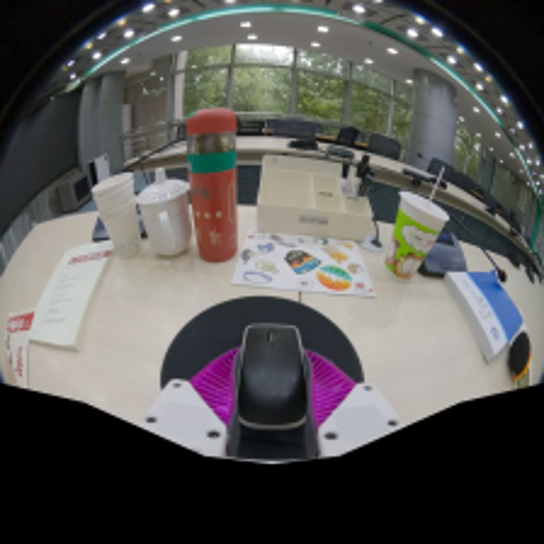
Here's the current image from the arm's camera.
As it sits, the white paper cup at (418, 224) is 0.134 meters tall.
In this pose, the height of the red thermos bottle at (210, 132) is 0.217 meters.
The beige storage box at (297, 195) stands 0.112 meters high.
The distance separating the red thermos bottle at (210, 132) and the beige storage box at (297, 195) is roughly 0.227 meters.
